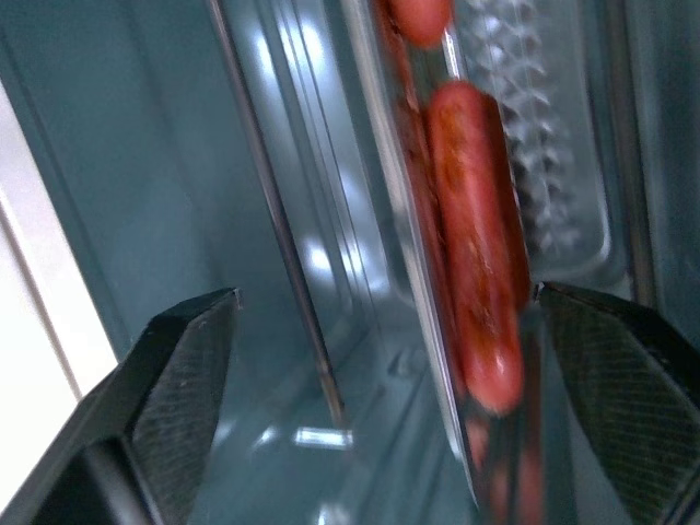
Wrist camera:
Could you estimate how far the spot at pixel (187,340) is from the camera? 7.1cm
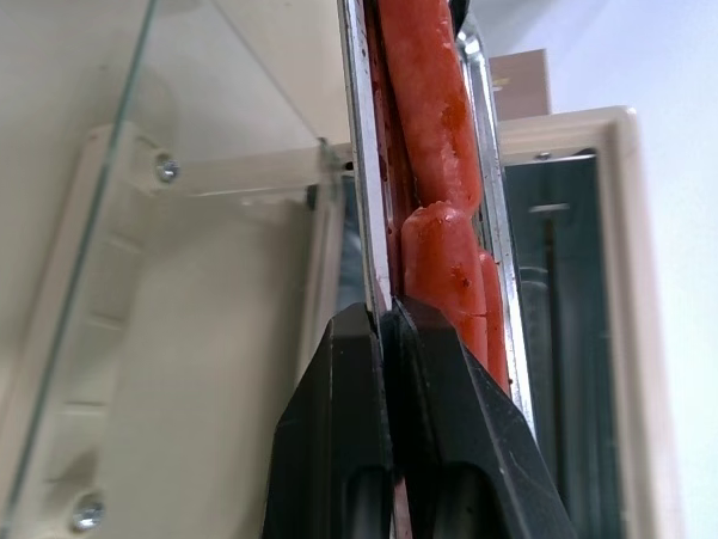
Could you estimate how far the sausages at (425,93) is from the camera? 11.4cm
